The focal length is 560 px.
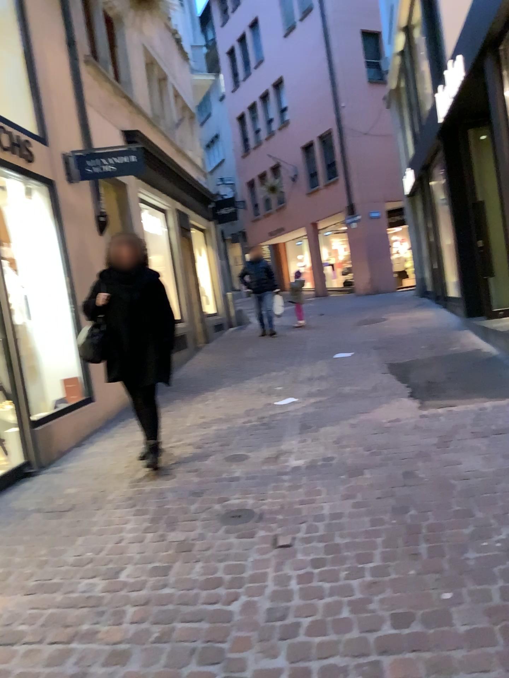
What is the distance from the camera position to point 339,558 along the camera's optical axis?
2428mm

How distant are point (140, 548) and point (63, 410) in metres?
2.37

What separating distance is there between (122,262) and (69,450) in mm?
1761

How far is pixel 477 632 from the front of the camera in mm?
1837

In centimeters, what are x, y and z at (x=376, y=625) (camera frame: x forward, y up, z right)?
(196, -103, 43)

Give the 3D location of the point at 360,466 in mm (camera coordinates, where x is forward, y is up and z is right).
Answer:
(3445, -828, 660)

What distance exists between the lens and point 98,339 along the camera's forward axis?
409 cm

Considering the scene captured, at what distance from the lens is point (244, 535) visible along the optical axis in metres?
2.80

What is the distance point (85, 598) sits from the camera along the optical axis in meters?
2.40

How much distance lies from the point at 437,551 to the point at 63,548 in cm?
183

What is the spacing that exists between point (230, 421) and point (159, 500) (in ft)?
5.35

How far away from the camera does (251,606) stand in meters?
2.20

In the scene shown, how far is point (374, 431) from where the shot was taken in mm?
4035

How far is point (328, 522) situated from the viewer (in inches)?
110

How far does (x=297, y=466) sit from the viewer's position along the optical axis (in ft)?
12.0

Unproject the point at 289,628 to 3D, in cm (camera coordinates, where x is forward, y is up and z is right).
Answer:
(204, -108, 13)

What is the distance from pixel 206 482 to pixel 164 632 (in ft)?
4.81
